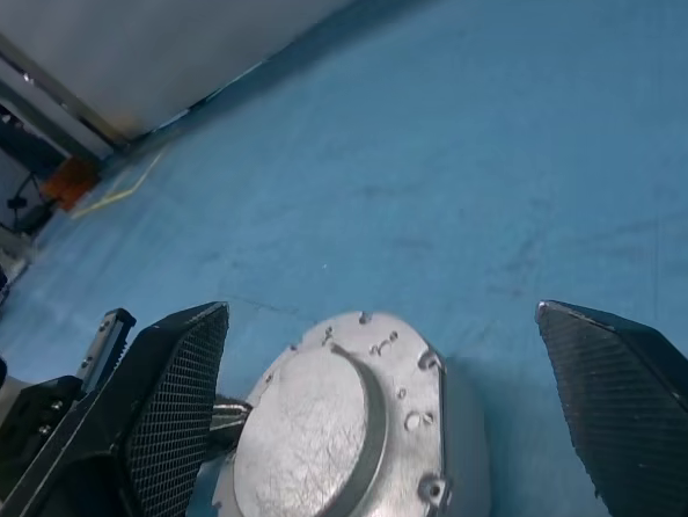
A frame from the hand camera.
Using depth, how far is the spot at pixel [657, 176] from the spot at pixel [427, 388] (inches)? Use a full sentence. Between the spot at pixel [657, 176] and the spot at pixel [427, 388], the distance is 5.9 inches.
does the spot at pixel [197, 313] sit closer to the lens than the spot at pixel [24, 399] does Yes
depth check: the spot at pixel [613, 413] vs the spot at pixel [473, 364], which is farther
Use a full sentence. From the camera's viewpoint, the farther of the spot at pixel [613, 413] and the spot at pixel [473, 364] is the spot at pixel [473, 364].
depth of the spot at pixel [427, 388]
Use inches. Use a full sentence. Relative to the camera, the spot at pixel [427, 388] sits at a depth of 5.5 inches.
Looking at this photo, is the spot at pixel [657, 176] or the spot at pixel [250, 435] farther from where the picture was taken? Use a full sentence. For the spot at pixel [657, 176] versus the spot at pixel [250, 435], the deeper object is the spot at pixel [657, 176].
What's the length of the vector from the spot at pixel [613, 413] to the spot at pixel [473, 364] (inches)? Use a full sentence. From the spot at pixel [613, 413] to the spot at pixel [473, 364] it is 5.0 inches.
